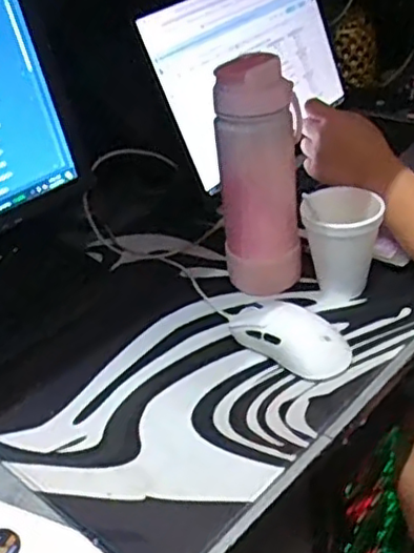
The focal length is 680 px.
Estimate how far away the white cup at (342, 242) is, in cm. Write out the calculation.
Opposite edges: (343, 186), (343, 300)
Real span ≈ 11.0 cm
Span in the image = 300 - 186 = 114 px
Distance from the camera = focal length × real span / span in the image = 680 × 11.0 / 114 = 65.6 cm
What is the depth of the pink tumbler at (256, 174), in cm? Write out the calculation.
Opposite edges: (254, 52), (265, 295)
Real span ≈ 23.5 cm
Span in the image = √((265 - 254)² + (295 - 52)²) = 243 px
Distance from the camera = focal length × real span / span in the image = 680 × 23.5 / 243 = 65.8 cm
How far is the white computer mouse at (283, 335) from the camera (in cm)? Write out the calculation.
Opposite edges: (242, 309), (348, 367)
Real span ≈ 10.7 cm
Span in the image = √((348 - 242)² + (367 - 309)²) = 121 px
Distance from the camera = focal length × real span / span in the image = 680 × 10.7 / 121 = 60.1 cm
